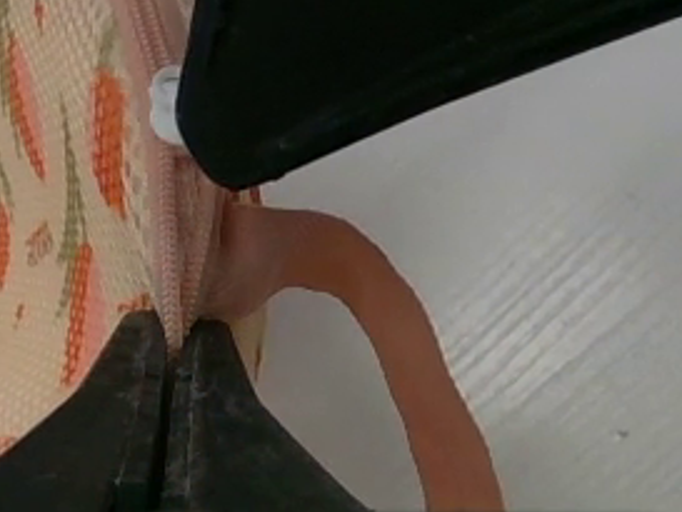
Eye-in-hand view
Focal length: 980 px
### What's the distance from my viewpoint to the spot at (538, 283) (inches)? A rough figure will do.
approximately 13 in

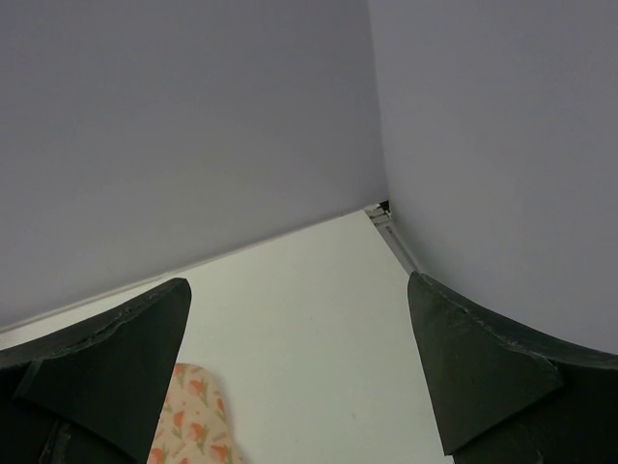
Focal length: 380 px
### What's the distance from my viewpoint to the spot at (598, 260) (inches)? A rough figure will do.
approximately 13 in

